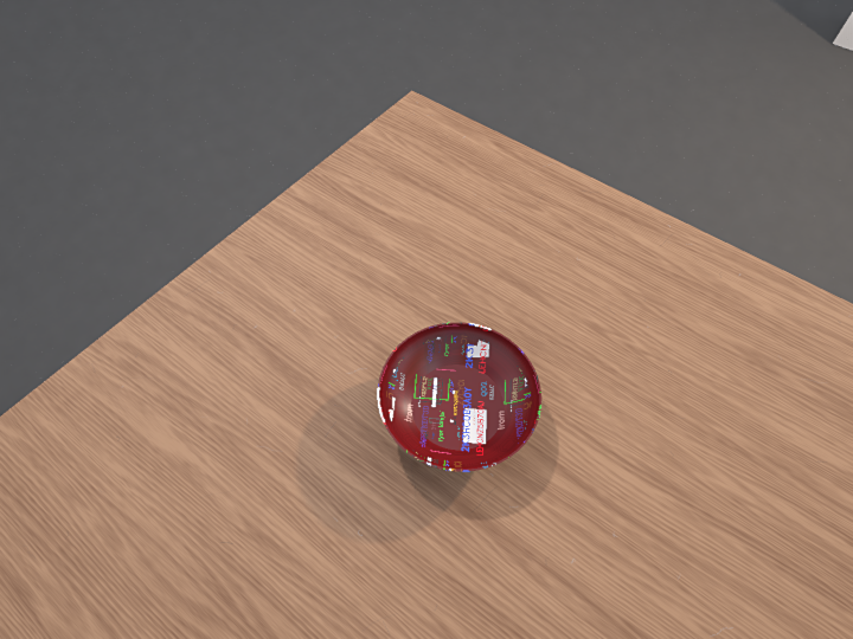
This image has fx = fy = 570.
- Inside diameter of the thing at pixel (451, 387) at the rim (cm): 10.0
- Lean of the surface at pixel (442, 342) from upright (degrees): 45
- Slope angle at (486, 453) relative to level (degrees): 40
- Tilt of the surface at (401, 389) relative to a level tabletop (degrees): 39
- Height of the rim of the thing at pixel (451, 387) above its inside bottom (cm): 2.1
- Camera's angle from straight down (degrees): 33
